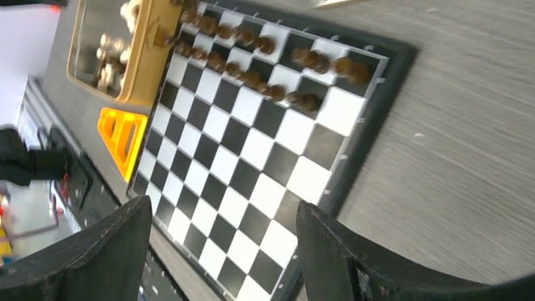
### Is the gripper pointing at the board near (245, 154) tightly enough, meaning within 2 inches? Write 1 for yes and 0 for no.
0

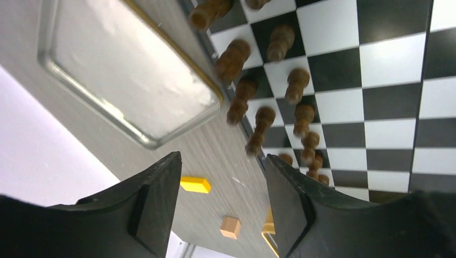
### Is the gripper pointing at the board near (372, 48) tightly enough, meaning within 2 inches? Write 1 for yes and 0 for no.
0

